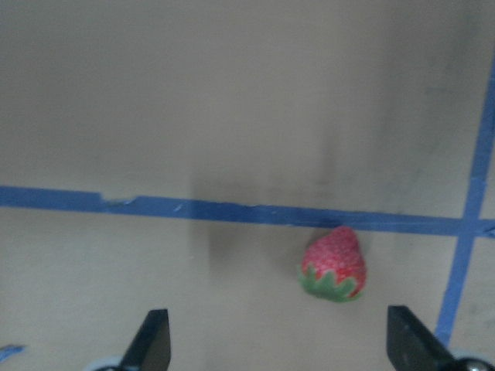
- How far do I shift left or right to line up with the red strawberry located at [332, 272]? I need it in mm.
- right 25 millimeters
